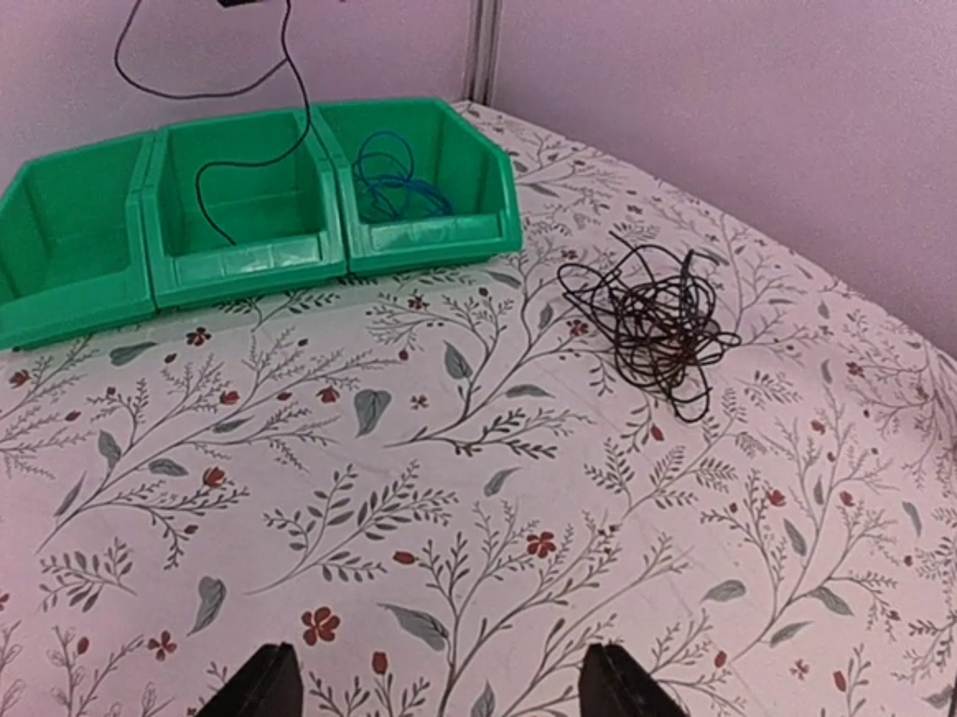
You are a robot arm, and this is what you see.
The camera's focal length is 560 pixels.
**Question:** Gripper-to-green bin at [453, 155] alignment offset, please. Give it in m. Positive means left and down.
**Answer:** -0.010, -0.072

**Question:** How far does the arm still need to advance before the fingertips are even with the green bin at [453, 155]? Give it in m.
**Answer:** 0.402

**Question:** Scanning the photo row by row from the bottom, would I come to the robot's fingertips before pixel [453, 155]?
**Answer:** yes

